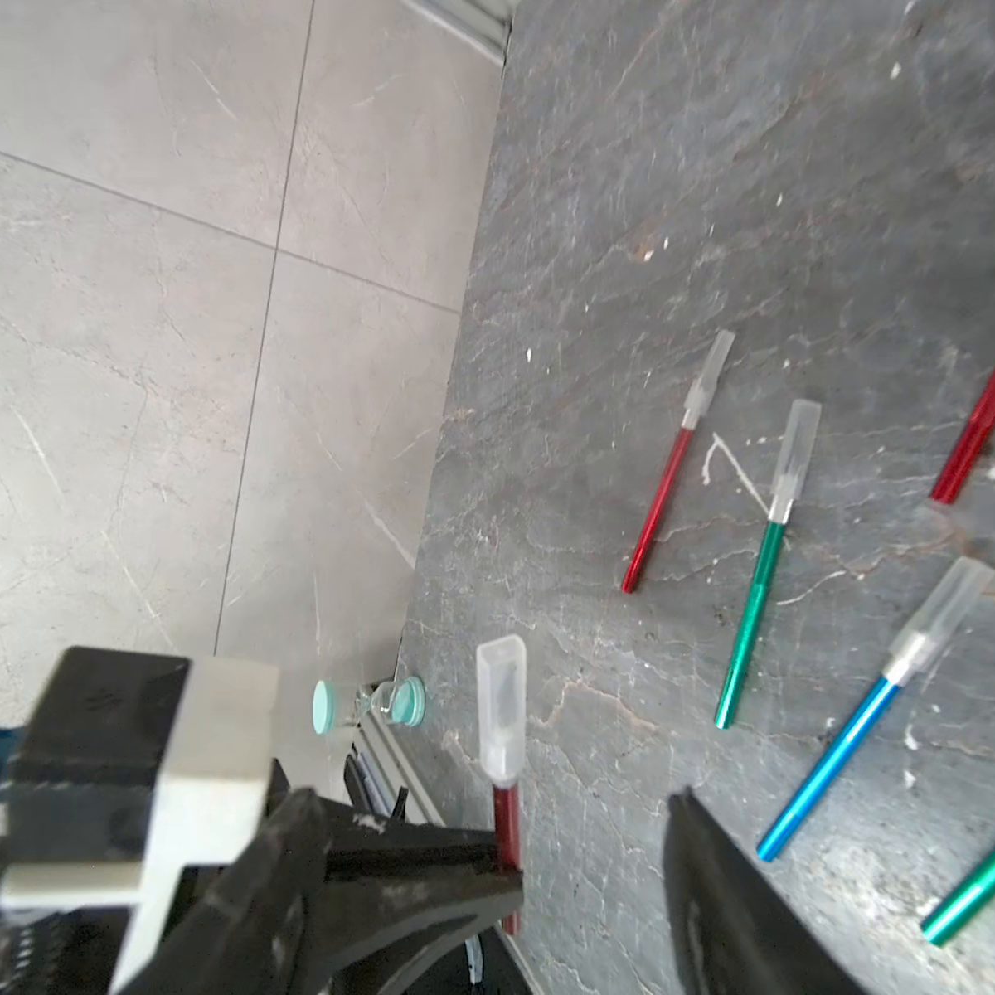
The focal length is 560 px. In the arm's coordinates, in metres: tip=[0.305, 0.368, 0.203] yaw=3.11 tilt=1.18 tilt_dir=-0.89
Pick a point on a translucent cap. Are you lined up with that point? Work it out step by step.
Translucent cap: at (923, 637)
Spot straight below the gripper: (967, 759)
Offset right in the picture ≈ -0.001 m
Offset up in the picture ≈ 0.037 m
Picture right, in the arm's axes = (cos(yaw), sin(yaw)) = (cos(3.11), sin(3.11)) = (-1.000, 0.032)
Picture up, in the arm's axes = (-sin(yaw), cos(yaw)) = (-0.032, -1.000)
Move = offset right × picture right + offset up × picture up = -0.001 × (-1.000, 0.032) + 0.037 × (-0.032, -1.000) = (0.000, -0.037) m
New position = tip + move = (0.305, 0.368) + (0.000, -0.037) = (0.305, 0.331) m
Length of the move = √(0.000² + (-0.037)²) = 0.037 m
Lined up (within 0.02 m)? 0.037 ≥ 0.02, so no
